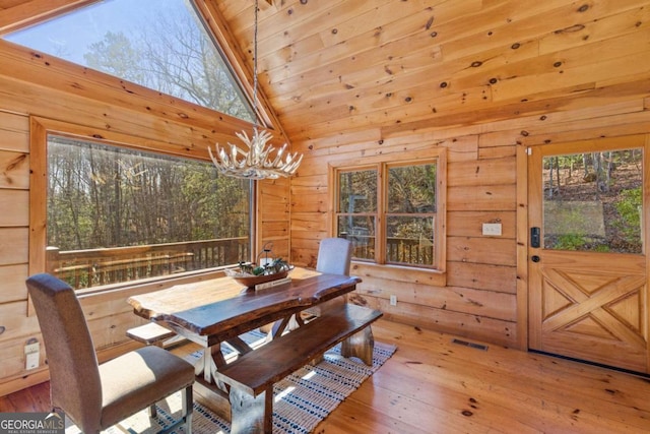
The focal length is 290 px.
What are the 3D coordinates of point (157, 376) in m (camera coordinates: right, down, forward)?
(-0.89, 0.85, 1.57)

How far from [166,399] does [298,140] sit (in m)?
3.64

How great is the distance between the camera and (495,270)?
3.14m

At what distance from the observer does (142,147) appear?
117 inches

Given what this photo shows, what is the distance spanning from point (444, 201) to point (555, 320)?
1.57m

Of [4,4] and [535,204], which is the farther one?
[535,204]

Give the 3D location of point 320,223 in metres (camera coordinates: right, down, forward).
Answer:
(-0.07, 0.09, 4.45)

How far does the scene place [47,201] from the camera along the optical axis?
2.43 m

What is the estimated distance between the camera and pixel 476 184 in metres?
3.25

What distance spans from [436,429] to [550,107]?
2.99 m

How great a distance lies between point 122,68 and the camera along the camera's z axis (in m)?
2.83

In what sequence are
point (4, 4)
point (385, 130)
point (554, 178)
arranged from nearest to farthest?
point (4, 4)
point (554, 178)
point (385, 130)

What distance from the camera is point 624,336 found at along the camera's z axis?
259cm

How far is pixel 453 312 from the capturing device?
3.36m

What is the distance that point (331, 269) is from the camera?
3.13 metres

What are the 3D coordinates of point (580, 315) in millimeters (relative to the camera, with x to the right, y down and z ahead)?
(2403, 927, 2760)

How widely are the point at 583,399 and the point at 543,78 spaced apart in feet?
8.83

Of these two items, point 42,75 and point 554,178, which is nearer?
point 42,75

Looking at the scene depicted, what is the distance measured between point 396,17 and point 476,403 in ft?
10.8

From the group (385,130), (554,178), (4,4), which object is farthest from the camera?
(385,130)

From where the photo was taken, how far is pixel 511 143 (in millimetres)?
3061

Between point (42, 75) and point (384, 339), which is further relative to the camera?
point (384, 339)

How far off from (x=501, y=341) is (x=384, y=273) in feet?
4.67
